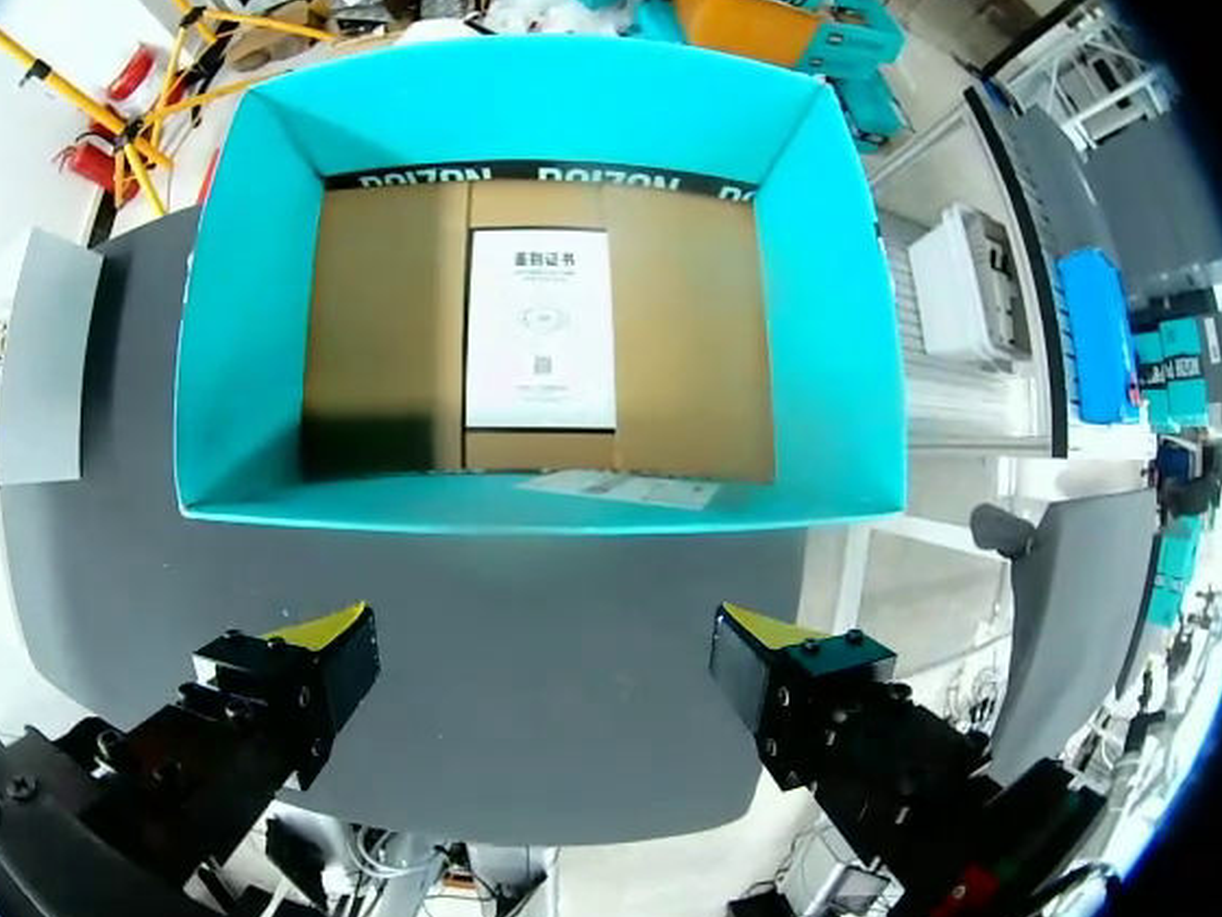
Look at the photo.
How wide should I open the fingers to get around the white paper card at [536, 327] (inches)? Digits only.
4.4

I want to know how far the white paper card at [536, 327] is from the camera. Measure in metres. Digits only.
0.344

